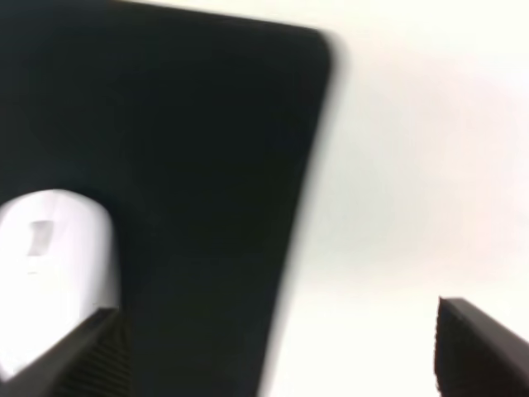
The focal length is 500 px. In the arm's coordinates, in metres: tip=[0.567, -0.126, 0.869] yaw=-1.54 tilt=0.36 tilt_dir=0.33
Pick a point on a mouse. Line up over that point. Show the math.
Mouse: at (50, 274)
Going straight down, the gripper lands at: (292, 238)
Error right in the image ≈ -0.131 m
Error up in the image ≈ -0.020 m
Image right, in the arm's axes = (cos(yaw), sin(yaw)) = (cos(-1.54), sin(-1.54)) = (0.031, -1.000)
Image up, in the arm's axes = (-sin(yaw), cos(yaw)) = (1.000, 0.031)
Move = error right · image right + error up · image up = -0.131 · (0.031, -1.000) + (-0.020) · (1.000, 0.031) = (-0.024, 0.130) m
New position = tip + move = (0.567, -0.126) + (-0.024, 0.130) = (0.543, 0.004) m
Length of the move = √((-0.024)² + 0.130²) = 0.132 m
Lined up already (within 0.02 m)? 0.132 ≥ 0.02, so no
